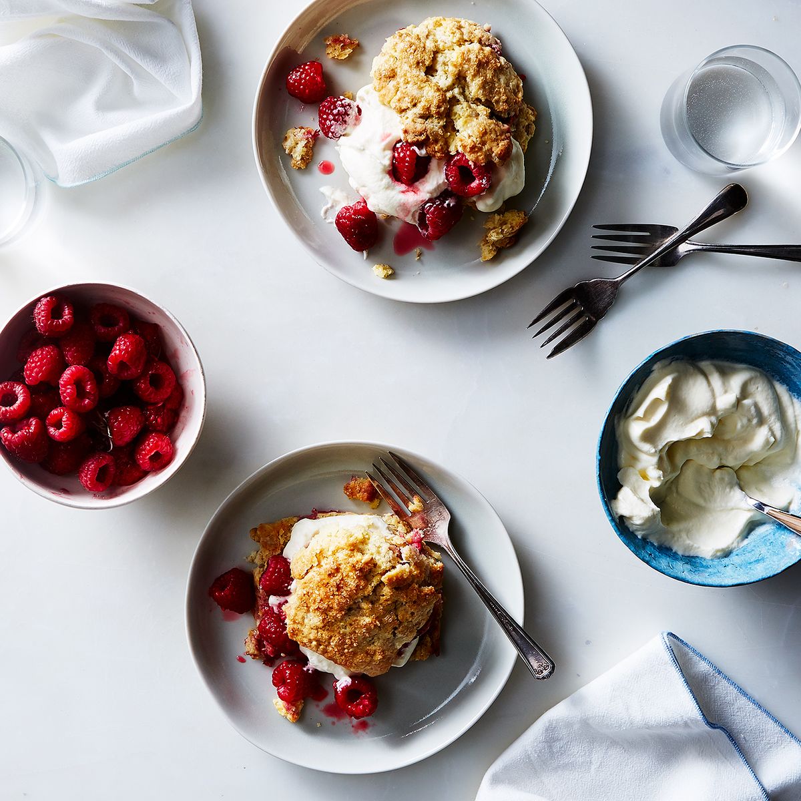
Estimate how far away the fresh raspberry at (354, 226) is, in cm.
87.0
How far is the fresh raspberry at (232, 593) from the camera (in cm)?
86.7
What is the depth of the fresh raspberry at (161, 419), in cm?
85.3
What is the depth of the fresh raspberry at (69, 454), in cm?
84.4
